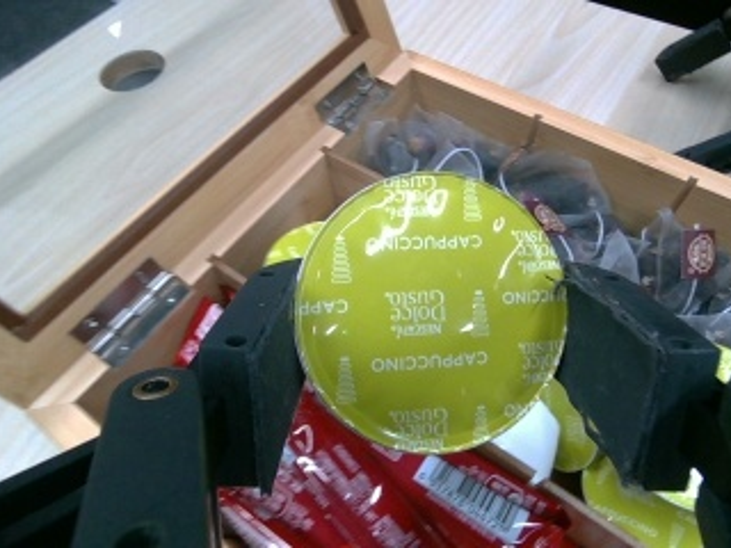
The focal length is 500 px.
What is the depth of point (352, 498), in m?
0.14
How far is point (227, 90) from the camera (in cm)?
36.5
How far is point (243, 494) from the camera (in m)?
0.14
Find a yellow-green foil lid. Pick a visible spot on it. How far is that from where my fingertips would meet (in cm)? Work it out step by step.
Where the fingertips would meet: pixel (433, 307), depth ≈ 11.4 cm
Yellow-green foil lid: pixel (432, 295), depth ≈ 8.2 cm
Forward = object depth - fingertip depth = 8.2 - 11.4 = -3.2 cm
Right of the fingertips ≈ -0.3 cm
Down from the fingertips ≈ -0.4 cm
Straight-line distance = √(forward² + right² + down²) = √((-3.2)² + (-0.3)² + (-0.4)²) = 3.2 cm
